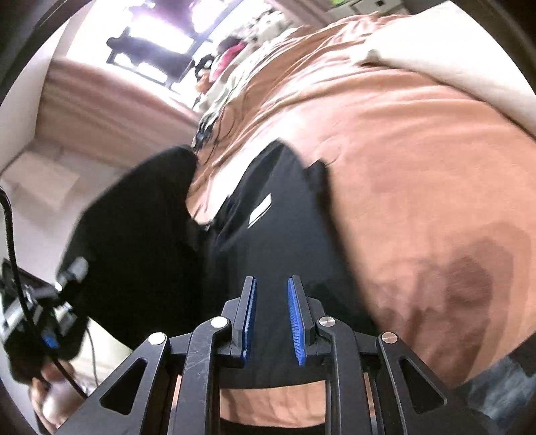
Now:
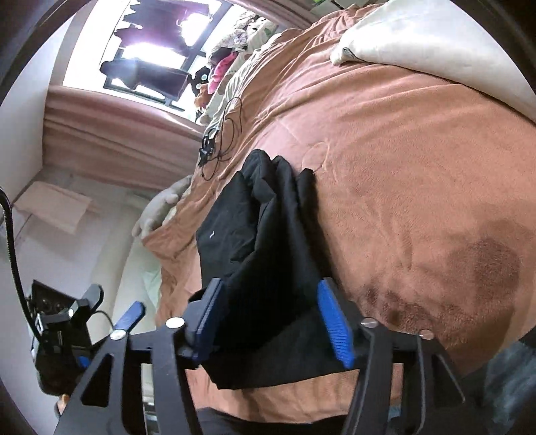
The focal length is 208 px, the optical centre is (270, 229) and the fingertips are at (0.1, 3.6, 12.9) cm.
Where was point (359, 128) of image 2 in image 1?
[381, 127]
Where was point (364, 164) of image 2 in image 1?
[385, 162]
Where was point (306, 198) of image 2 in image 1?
[319, 190]
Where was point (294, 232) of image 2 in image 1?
[311, 223]
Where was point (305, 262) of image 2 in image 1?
[324, 257]
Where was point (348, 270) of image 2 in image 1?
[366, 268]
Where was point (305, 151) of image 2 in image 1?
[317, 144]
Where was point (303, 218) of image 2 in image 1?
[317, 210]
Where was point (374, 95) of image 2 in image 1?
[397, 98]
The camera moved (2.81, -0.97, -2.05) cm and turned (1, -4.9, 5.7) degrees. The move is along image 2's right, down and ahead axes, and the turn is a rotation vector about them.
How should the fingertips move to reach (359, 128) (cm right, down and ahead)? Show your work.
Match in image 1: (381, 127)
Lens distortion: too large to triangulate
Depth ≈ 20.7 cm
Right of the camera ≈ 10.3 cm
Down from the camera ≈ -11.9 cm
From the fingertips = (right, down, depth) - fingertips = (10.3, -11.9, 20.7) - (0.1, 3.6, 12.9) = (10.2, -15.5, 7.8) cm
If I closed now, would that point be between the fingertips? no
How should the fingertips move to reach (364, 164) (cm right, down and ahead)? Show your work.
Match in image 1: (385, 162)
Lens distortion: too large to triangulate
Depth ≈ 19.0 cm
Right of the camera ≈ 9.6 cm
Down from the camera ≈ -6.7 cm
From the fingertips = (right, down, depth) - fingertips = (9.6, -6.7, 19.0) - (0.1, 3.6, 12.9) = (9.5, -10.3, 6.1) cm
If I closed now, would that point be between the fingertips? no
